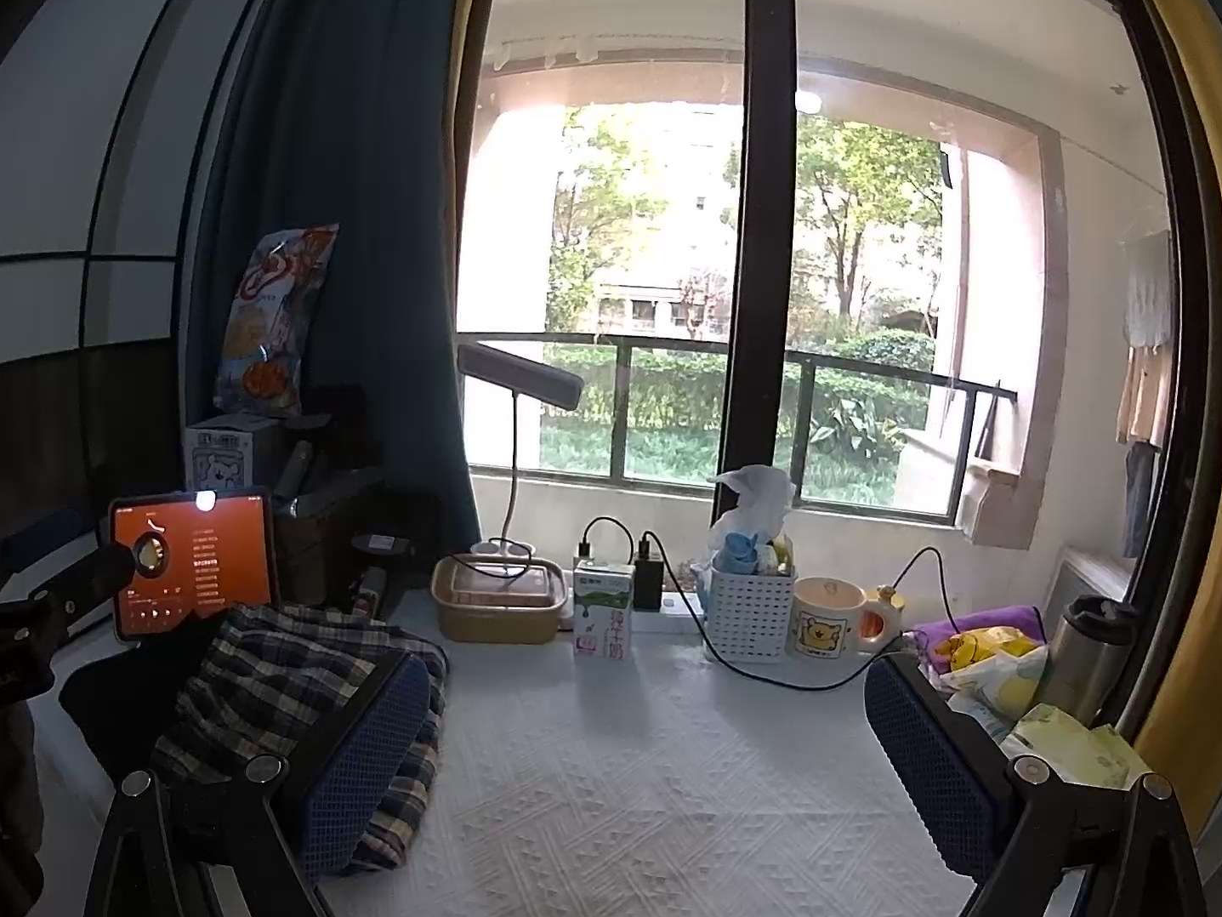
- How wide does the hand have to open to take the white basket at (x=748, y=609)?
- approximately 94 millimetres
- What distance separates the tan container at (x=484, y=606) from the camera?
- approximately 583 millimetres
